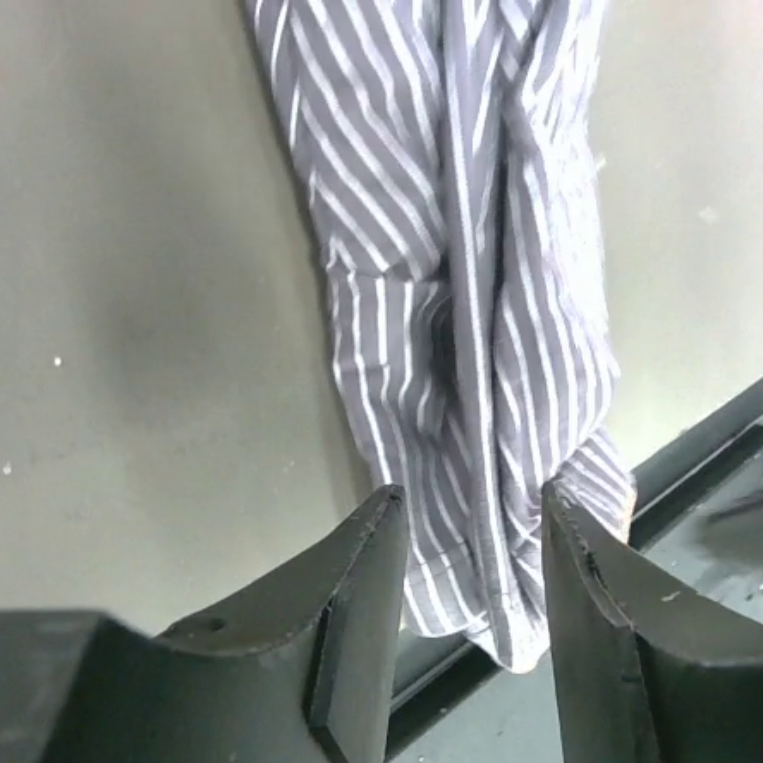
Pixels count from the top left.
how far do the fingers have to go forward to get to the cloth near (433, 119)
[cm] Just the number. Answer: 7.1
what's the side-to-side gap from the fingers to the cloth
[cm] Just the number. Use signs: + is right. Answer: -1.0
